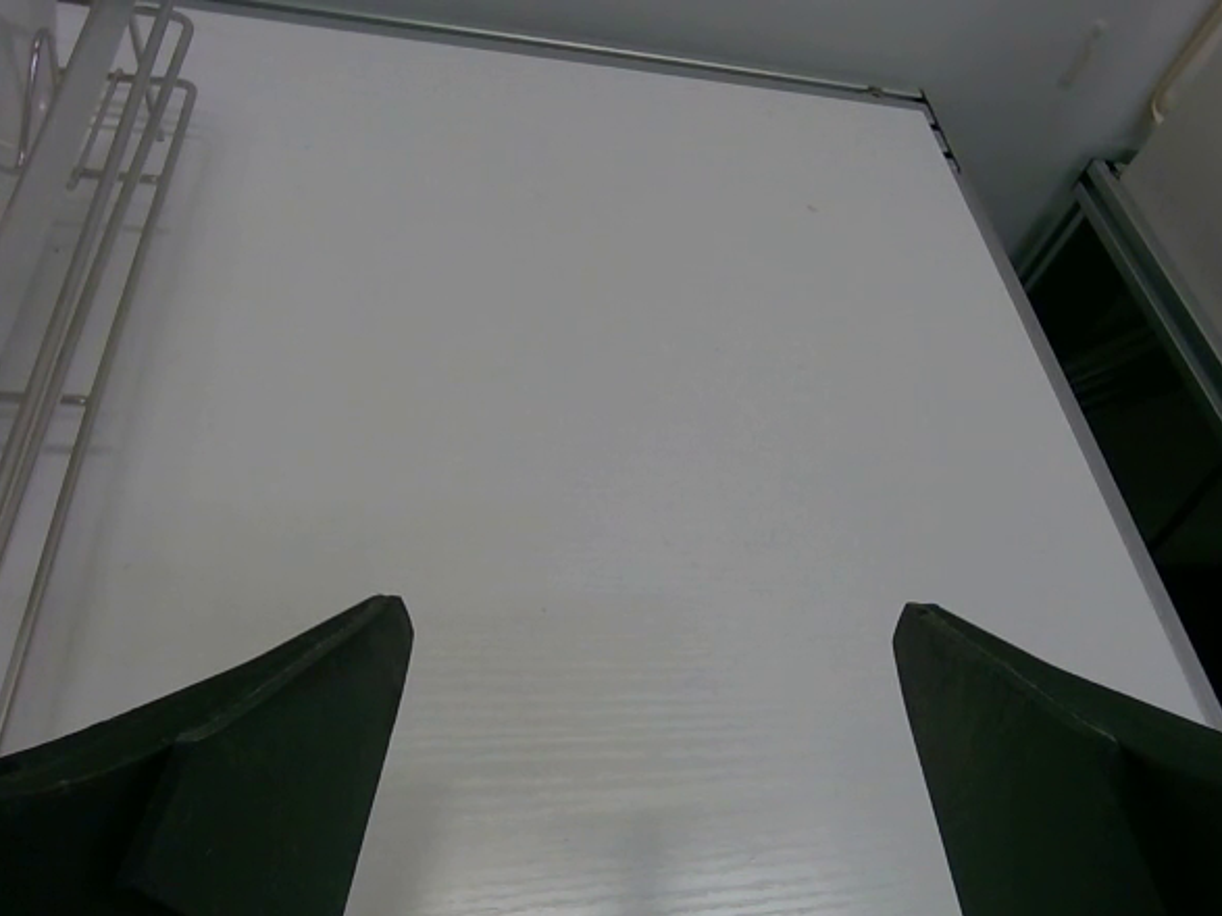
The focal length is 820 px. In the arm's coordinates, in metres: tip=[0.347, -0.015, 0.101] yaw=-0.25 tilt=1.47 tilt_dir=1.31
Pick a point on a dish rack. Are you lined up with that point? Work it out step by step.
Dish rack: at (30, 300)
Where the gripper would land, going straight down: (586, 804)
Offset right in the picture ≈ -0.212 m
Offset up in the picture ≈ 0.165 m
Picture right, in the arm's axes = (cos(yaw), sin(yaw)) = (cos(-0.25), sin(-0.25)) = (0.969, -0.247)
Picture up, in the arm's axes = (-sin(yaw), cos(yaw)) = (0.247, 0.969)
Move = offset right × picture right + offset up × picture up = -0.212 × (0.969, -0.247) + 0.165 × (0.247, 0.969) = (-0.165, 0.212) m
Goal = tip + move = (0.347, -0.015) + (-0.165, 0.212) = (0.182, 0.197) m
Length of the move = √((-0.165)² + 0.212²) = 0.269 m
Lined up (within 0.02 m)? 0.269 ≥ 0.02, so no
